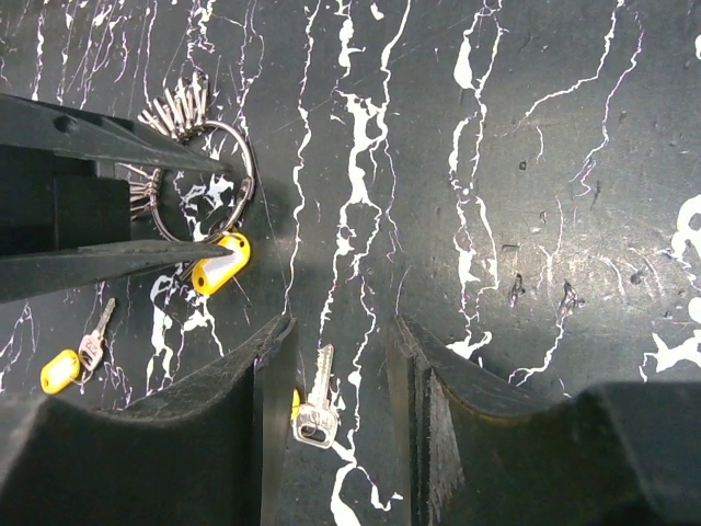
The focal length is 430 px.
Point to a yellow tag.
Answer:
[218, 263]

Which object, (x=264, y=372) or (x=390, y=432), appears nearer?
(x=264, y=372)

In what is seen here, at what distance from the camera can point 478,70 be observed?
21.2 centimetres

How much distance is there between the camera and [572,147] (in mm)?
191

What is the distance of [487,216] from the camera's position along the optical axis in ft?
0.66

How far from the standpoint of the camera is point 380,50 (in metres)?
0.24

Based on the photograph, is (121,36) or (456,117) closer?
(456,117)

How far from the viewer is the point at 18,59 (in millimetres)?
388

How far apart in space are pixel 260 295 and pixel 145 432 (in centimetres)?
20.9

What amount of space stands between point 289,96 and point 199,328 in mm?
151

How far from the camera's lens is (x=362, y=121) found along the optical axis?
0.24 m

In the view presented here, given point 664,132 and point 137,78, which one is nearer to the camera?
point 664,132

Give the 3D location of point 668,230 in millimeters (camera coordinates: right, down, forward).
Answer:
(128, -15, 172)

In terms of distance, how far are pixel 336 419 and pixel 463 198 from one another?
0.13m

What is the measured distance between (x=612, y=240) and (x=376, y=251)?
0.350 ft

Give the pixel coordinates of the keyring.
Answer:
[248, 181]

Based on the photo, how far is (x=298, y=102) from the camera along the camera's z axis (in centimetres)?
25.4

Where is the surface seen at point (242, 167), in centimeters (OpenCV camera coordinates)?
(-6.7, -6.2, 26.6)

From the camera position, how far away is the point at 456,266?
0.21m
